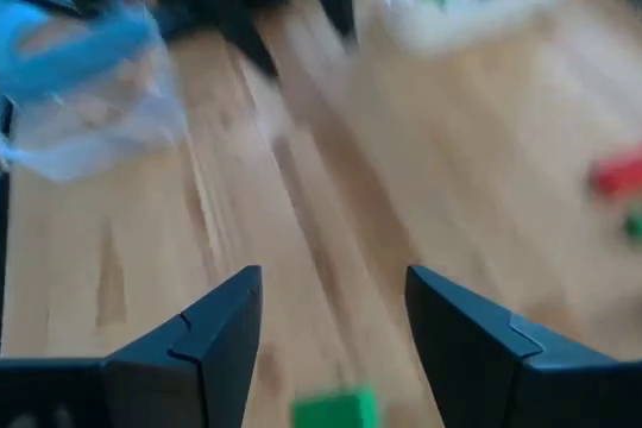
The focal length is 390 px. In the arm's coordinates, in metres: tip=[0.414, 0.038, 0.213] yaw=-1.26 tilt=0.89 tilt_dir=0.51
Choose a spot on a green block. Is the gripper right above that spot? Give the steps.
Green block: pixel (346, 409)
Spot straight below the gripper: (384, 372)
Gap right in the image ≈ -0.028 m
Gap up in the image ≈ -0.026 m
Image right, in the arm's axes = (cos(yaw), sin(yaw)) = (cos(-1.26), sin(-1.26)) = (0.306, -0.952)
Image up, in the arm's axes = (-sin(yaw), cos(yaw)) = (0.952, 0.306)
Move = gap right × image right + gap up × image up = -0.028 × (0.306, -0.952) + (-0.026) × (0.952, 0.306) = (-0.033, 0.019) m
Target = tip + move = (0.414, 0.038) + (-0.033, 0.019) = (0.381, 0.057) m
Distance to move = √((-0.033)² + 0.019²) = 0.038 m
Lined up (within 0.02 m)? 0.038 ≥ 0.02, so no
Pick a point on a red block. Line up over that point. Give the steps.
Red block: pixel (623, 174)
Spot straight below the gripper: (384, 372)
Gap right in the image ≈ 0.206 m
Gap up in the image ≈ 0.143 m
Image right, in the arm's axes = (cos(yaw), sin(yaw)) = (cos(-1.26), sin(-1.26)) = (0.306, -0.952)
Image up, in the arm's axes = (-sin(yaw), cos(yaw)) = (0.952, 0.306)
Move = gap right × image right + gap up × image up = 0.206 × (0.306, -0.952) + 0.143 × (0.952, 0.306) = (0.199, -0.152) m
Target = tip + move = (0.414, 0.038) + (0.199, -0.152) = (0.613, -0.114) m
Distance to move = √(0.199² + (-0.152)²) = 0.250 m
Lined up to begin with (within 0.02 m)? 0.250 ≥ 0.02, so no
